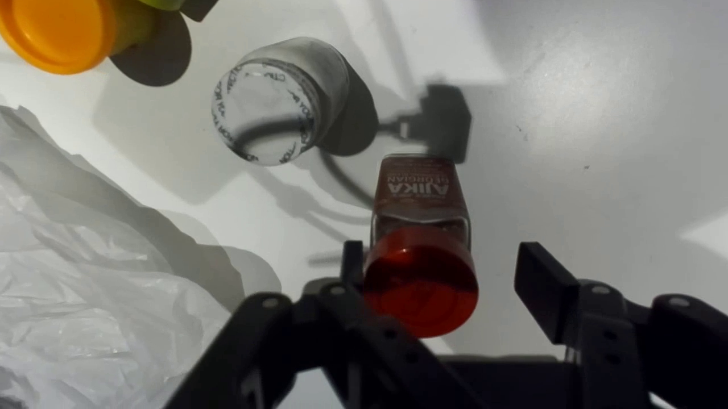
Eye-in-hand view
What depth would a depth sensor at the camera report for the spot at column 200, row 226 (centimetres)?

Around 28.3 centimeters.

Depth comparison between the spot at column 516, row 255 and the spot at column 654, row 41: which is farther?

The spot at column 516, row 255 is farther.

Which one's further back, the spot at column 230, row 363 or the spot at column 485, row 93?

It's the spot at column 485, row 93.

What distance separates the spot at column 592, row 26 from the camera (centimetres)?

Roughly 20.7 centimeters.

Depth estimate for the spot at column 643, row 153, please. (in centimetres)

The spot at column 643, row 153 sits about 23.2 centimeters away.

